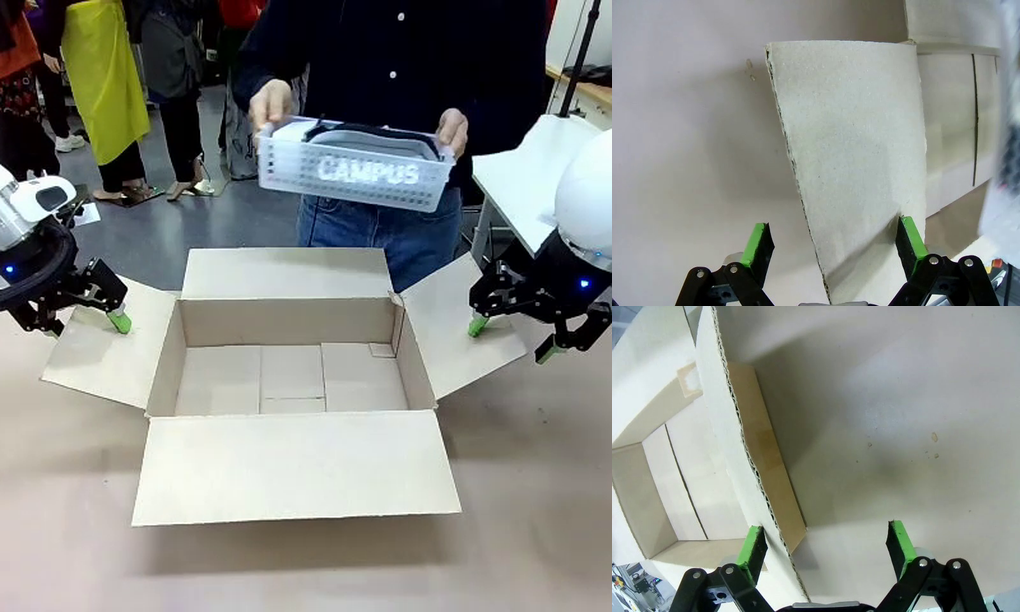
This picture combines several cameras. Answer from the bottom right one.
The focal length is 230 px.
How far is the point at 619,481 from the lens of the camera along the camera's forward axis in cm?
34.6

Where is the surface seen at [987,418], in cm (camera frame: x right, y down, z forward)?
(20.1, -5.4, 21.3)

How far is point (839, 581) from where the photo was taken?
0.34 meters

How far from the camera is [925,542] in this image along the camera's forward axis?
0.28 metres

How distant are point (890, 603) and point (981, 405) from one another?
0.25 metres

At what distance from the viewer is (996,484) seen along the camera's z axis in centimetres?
22.6

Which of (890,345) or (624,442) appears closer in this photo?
(890,345)

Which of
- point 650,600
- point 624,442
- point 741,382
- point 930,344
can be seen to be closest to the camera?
point 930,344

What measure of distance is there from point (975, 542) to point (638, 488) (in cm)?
61.8

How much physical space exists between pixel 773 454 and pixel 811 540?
140 millimetres

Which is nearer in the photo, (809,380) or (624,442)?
(809,380)

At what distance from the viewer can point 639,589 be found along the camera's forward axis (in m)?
1.38

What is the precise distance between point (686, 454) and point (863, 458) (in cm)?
30.5

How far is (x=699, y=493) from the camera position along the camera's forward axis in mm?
383

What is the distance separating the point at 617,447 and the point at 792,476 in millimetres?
377

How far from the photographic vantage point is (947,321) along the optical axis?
200 mm

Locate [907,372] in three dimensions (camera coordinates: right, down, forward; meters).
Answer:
(0.103, -0.102, 0.233)

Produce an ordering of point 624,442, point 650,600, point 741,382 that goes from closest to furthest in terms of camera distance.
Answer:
1. point 741,382
2. point 624,442
3. point 650,600

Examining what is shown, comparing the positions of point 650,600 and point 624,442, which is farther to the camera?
point 650,600

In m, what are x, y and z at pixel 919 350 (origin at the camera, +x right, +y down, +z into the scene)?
(0.117, -0.129, 0.222)

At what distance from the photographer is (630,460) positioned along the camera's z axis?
37.7 cm

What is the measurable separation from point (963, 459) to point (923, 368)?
0.12 m

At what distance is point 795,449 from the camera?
30.1 cm
